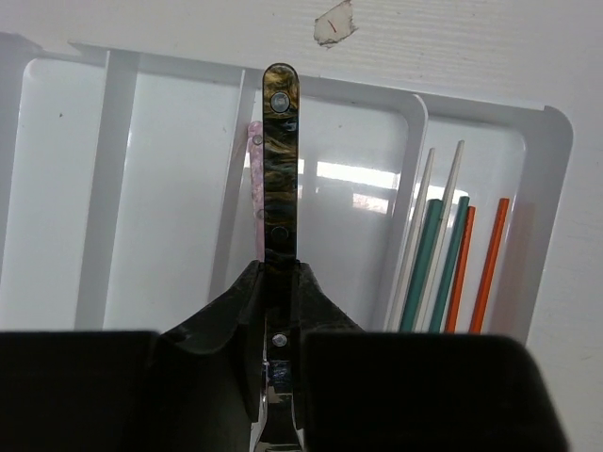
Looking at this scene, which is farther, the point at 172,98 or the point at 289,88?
the point at 172,98

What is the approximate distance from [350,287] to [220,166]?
0.378 feet

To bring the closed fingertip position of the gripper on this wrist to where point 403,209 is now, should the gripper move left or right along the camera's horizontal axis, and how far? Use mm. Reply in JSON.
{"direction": "right", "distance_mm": 72}

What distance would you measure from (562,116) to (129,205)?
256 millimetres

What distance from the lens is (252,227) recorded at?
24.0 cm

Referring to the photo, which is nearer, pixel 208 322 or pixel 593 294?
pixel 208 322

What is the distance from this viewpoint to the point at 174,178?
0.242 metres

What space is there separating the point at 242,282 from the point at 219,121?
15.2 cm

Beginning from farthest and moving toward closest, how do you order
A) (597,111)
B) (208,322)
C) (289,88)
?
(597,111) → (289,88) → (208,322)

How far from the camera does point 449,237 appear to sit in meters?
0.232

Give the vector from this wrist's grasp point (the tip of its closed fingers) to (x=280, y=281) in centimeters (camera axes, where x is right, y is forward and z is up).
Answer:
(0.0, -1.4, -0.2)

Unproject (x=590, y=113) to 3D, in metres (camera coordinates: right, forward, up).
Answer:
(0.180, 0.223, 0.071)

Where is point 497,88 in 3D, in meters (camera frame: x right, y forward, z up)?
(0.125, 0.226, 0.087)

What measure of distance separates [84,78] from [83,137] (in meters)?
0.039

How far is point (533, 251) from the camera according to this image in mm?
204

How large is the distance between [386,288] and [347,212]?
54 millimetres

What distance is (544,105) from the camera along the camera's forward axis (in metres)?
0.186

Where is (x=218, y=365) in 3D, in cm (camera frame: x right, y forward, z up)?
(-1.0, 4.7, -1.7)

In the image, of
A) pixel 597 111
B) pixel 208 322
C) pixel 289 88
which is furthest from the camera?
pixel 597 111

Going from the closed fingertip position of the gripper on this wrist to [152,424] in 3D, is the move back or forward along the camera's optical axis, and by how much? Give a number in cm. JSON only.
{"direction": "back", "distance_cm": 11.4}

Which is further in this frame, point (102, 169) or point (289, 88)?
point (102, 169)

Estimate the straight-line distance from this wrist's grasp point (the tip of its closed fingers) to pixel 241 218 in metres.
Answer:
0.099

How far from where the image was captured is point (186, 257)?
24.5 cm

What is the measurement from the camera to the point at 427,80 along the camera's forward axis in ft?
0.751

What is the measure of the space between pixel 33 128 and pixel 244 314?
24.4 centimetres

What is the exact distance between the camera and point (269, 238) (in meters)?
0.137

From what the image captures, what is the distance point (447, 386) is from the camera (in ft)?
0.103
